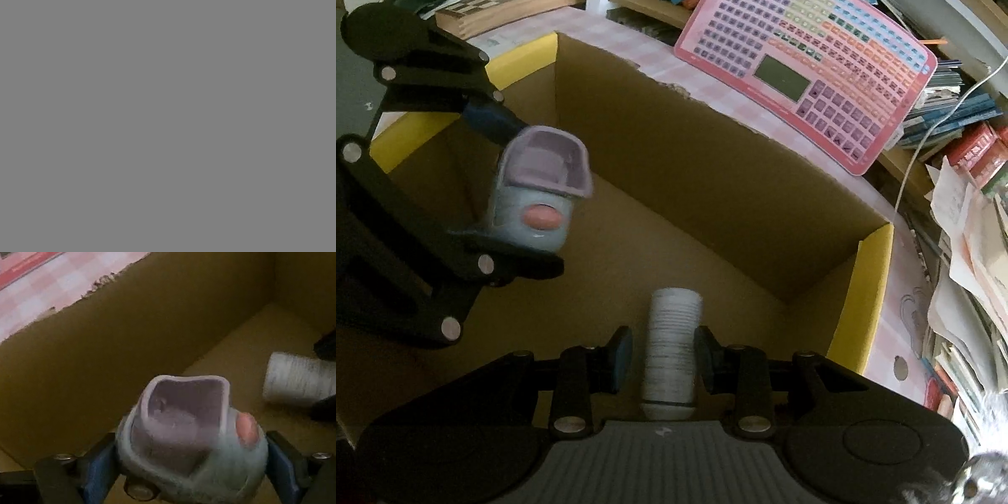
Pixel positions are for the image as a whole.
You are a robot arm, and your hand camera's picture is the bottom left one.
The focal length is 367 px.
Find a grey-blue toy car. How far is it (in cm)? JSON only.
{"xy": [193, 454], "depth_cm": 11.8}
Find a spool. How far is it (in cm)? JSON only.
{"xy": [310, 381], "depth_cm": 22.0}
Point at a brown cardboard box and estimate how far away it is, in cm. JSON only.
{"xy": [193, 288], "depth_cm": 23.2}
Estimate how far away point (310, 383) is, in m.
0.220
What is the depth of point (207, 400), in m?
0.134
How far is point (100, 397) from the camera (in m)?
0.217
